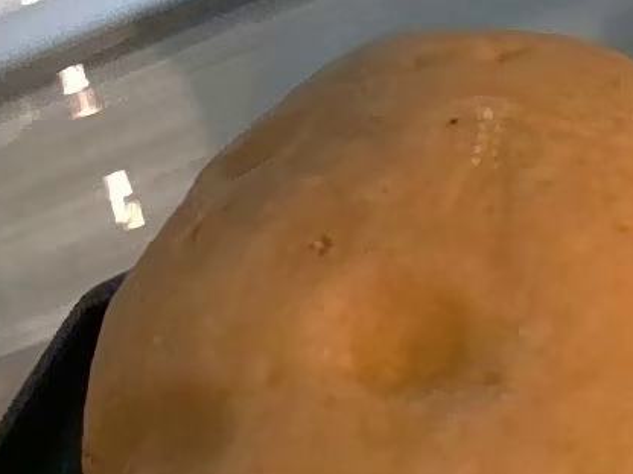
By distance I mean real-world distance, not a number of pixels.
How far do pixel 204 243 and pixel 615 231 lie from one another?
1.32 inches

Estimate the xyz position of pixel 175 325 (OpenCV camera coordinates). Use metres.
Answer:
(-0.012, 0.007, 0.080)

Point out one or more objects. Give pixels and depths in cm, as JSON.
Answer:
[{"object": "tan-yellow potato", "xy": [438, 420], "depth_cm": 7.2}]

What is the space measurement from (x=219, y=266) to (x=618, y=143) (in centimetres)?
3.5

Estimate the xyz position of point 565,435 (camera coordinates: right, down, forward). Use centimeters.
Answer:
(1.8, 1.5, 7.2)

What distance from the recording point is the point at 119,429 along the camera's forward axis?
0.081 meters

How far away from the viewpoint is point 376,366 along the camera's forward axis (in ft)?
0.248

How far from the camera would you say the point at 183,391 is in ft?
0.256

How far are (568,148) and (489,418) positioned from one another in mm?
24

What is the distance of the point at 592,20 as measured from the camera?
7.82 inches

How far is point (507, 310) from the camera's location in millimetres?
75

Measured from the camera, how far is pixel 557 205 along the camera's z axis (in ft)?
0.257

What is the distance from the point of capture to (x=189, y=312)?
0.263 feet

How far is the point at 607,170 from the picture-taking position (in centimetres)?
8.1
